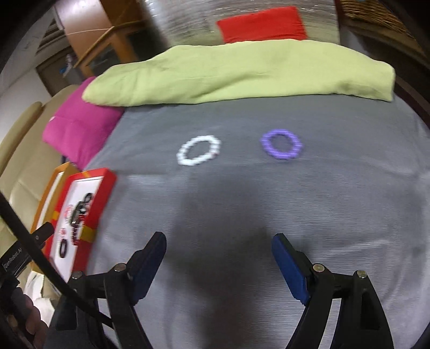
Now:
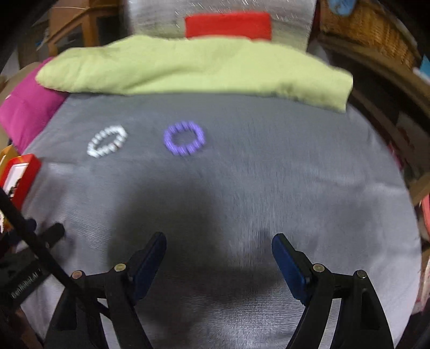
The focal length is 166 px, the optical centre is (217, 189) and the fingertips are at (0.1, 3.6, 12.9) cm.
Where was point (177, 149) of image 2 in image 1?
[279, 153]
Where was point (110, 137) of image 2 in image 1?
[200, 145]
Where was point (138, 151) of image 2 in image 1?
[239, 157]
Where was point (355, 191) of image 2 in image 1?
[412, 179]
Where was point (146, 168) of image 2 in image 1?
[256, 172]
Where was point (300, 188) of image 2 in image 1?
[376, 181]
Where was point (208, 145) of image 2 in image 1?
[306, 148]
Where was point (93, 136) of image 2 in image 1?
[178, 146]
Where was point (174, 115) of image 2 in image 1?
[259, 120]
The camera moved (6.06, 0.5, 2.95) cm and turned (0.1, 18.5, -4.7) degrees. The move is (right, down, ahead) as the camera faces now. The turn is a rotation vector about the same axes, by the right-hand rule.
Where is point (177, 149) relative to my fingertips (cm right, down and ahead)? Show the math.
Match in image 1: (279, 153)
Lens distortion: too large to triangulate
Depth by eye ≈ 17.5 cm
Right of the camera ≈ -4.4 cm
Down from the camera ≈ -4.4 cm
From the fingertips = (right, down, depth) - fingertips = (-4.4, -4.4, 17.5) - (0.1, 3.6, 12.9) = (-4.5, -8.0, 4.6) cm
If I closed now, would that point be between the fingertips? no
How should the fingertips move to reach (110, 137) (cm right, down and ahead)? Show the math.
Match in image 1: (200, 145)
Lens distortion: too large to triangulate
Depth by eye ≈ 20.1 cm
Right of the camera ≈ -15.9 cm
Down from the camera ≈ -7.7 cm
From the fingertips = (right, down, depth) - fingertips = (-15.9, -7.7, 20.1) - (0.1, 3.6, 12.9) = (-16.0, -11.3, 7.2) cm
If I closed now, would that point be between the fingertips? no
